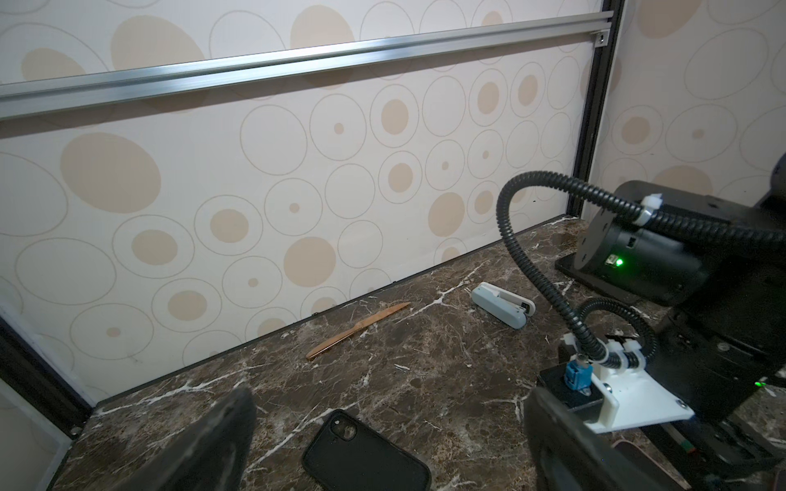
When laying out callouts, which side of the pale blue plastic stapler, right or left, is nearer the gripper? Answer: left
Is the gripper's left side, from the camera's view, the side facing the pale blue plastic stapler? Answer: no
